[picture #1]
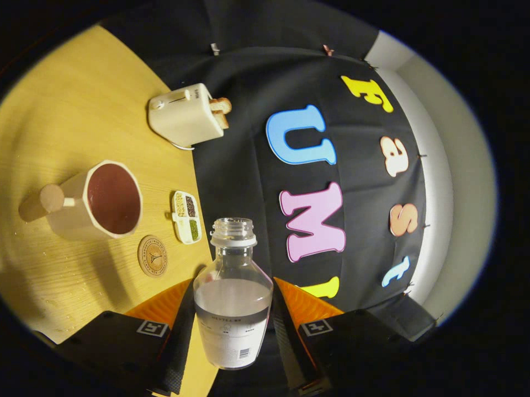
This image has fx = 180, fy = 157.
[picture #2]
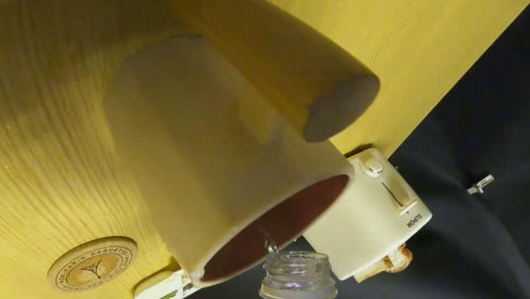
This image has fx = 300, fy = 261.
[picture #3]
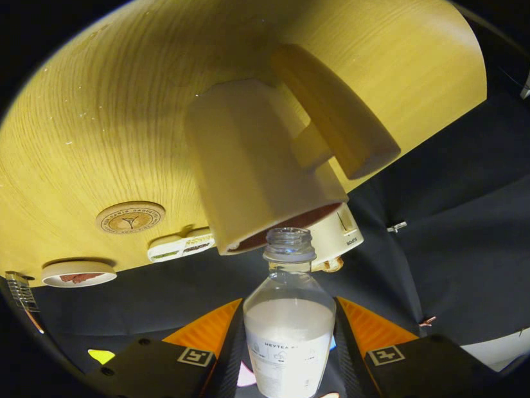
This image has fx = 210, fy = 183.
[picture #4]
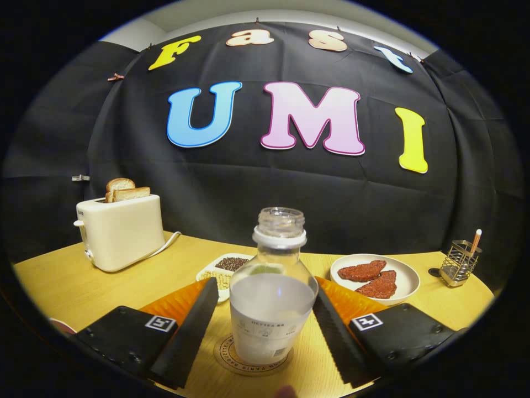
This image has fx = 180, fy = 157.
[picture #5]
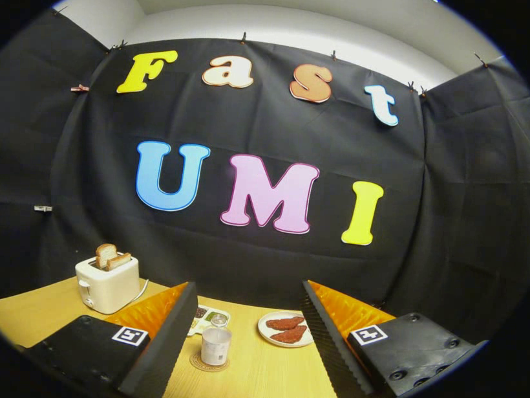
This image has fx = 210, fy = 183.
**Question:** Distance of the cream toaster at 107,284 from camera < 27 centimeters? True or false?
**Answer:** False

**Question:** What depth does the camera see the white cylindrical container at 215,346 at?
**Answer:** 29.9 centimeters

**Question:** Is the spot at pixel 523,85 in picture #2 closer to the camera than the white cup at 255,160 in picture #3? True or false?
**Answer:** False

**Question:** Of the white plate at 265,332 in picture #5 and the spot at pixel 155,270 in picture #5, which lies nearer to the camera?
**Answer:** The white plate at 265,332 in picture #5

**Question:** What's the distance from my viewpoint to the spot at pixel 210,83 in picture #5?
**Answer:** 78.5 centimeters

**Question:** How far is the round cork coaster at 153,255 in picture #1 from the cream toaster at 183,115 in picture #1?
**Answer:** 34.7 centimeters

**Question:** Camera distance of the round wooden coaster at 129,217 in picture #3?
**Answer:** 20.6 centimeters

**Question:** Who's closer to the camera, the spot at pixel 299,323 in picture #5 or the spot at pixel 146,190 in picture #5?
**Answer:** The spot at pixel 299,323 in picture #5

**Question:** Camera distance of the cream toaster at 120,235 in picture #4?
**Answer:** 26.9 centimeters

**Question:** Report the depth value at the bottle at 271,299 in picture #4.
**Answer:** 9.0 centimeters

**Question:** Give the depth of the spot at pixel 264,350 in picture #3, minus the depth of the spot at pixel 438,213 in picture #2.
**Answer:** -80.4 centimeters

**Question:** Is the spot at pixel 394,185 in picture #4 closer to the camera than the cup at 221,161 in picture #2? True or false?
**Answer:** False

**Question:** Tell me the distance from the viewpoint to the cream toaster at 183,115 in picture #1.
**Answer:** 34.0 centimeters

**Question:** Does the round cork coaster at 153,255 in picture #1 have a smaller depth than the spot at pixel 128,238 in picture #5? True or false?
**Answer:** True

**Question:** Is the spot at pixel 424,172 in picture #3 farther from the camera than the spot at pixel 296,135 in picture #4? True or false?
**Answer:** True

